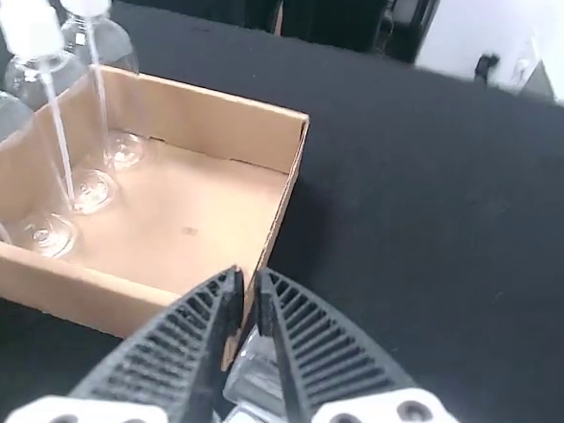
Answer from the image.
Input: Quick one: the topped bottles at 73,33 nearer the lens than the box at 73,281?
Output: nope
